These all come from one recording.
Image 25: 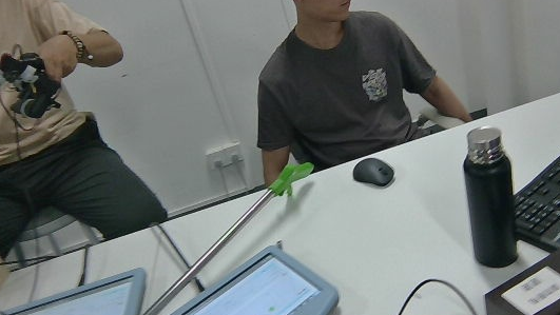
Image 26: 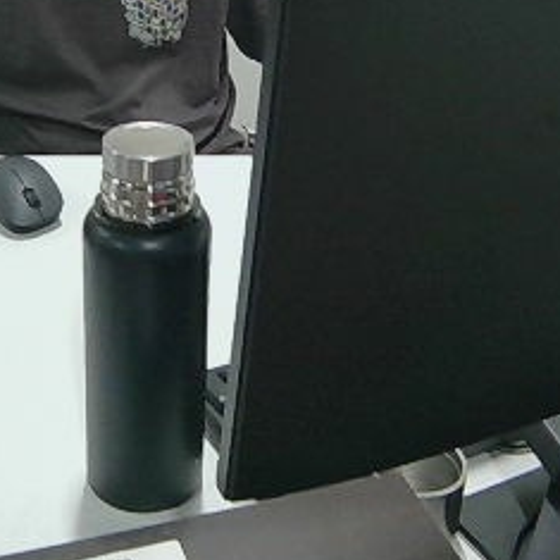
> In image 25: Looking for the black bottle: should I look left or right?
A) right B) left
A) right
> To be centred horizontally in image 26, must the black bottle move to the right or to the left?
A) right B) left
A) right
